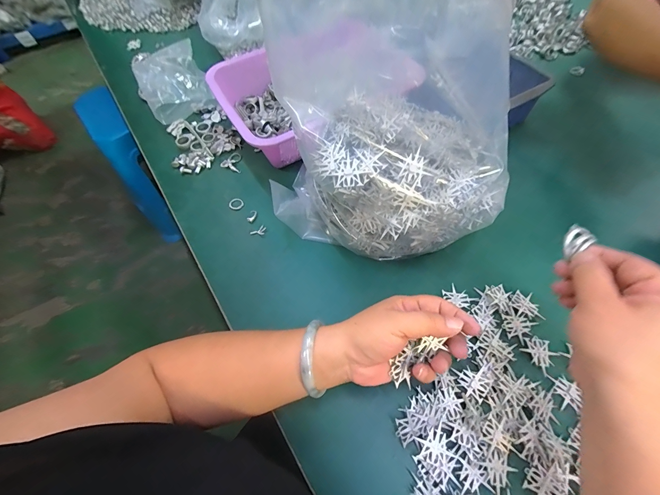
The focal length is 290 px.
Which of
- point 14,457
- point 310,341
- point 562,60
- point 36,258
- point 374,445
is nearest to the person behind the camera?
point 14,457

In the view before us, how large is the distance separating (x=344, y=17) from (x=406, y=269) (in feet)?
1.53

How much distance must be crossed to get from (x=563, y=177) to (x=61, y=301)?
1.58 meters

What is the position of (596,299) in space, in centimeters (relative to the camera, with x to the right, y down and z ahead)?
(18.4, 3.6, 20.4)

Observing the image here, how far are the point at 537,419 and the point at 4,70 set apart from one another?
2.77 metres

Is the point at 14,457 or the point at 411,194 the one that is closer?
the point at 14,457

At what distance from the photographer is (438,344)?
263 mm

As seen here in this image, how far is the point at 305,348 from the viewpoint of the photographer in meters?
0.26

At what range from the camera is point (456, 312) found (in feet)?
0.86

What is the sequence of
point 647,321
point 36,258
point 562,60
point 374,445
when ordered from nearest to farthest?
1. point 647,321
2. point 374,445
3. point 562,60
4. point 36,258

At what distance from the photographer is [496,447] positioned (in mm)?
278

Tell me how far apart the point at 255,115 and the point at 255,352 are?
396 mm

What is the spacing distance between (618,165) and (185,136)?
69.5 centimetres

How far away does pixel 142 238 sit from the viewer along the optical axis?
4.028 feet

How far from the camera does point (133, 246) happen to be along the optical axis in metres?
1.23

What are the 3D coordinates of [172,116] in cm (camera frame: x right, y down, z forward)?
(-27.7, -23.1, 51.7)

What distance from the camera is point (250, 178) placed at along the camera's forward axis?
1.527 feet

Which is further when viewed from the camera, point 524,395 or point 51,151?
point 51,151

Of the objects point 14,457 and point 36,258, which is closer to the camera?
point 14,457

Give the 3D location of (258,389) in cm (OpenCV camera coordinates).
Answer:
(-6.4, 12.7, 26.3)

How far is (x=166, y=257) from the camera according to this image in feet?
3.83

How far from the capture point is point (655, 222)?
1.302 feet

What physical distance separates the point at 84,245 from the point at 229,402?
1363 mm
